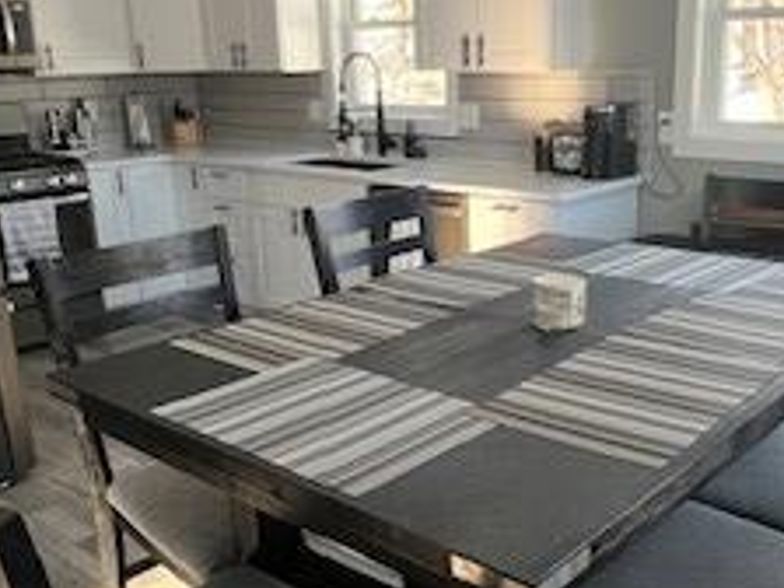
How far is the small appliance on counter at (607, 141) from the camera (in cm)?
377.0
